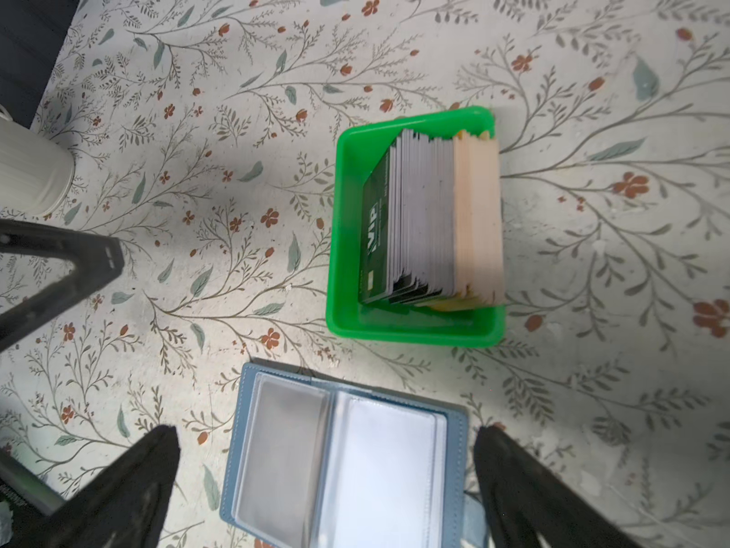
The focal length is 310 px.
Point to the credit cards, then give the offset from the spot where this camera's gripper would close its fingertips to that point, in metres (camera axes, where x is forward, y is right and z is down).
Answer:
(421, 218), offset (0.081, 0.043, -0.077)

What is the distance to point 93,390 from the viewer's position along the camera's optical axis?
0.267m

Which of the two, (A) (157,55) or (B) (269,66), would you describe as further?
(A) (157,55)

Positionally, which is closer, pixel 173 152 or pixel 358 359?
pixel 358 359

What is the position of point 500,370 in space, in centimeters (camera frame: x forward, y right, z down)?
(19.6, 7.9, 5.4)

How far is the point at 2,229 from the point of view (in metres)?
0.089

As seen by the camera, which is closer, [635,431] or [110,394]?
[635,431]

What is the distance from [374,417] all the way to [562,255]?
0.484 ft

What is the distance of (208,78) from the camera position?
12.35 inches

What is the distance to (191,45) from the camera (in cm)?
33.2

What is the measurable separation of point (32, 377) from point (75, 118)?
0.315 metres

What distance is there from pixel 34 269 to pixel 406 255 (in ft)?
1.478

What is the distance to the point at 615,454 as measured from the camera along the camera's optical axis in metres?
0.177

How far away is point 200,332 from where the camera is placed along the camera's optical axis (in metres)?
0.251

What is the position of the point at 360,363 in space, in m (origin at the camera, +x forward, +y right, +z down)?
(0.216, -0.005, 0.058)

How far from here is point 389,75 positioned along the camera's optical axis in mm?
257

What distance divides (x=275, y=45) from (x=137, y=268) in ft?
0.830

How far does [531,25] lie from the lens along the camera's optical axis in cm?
23.6
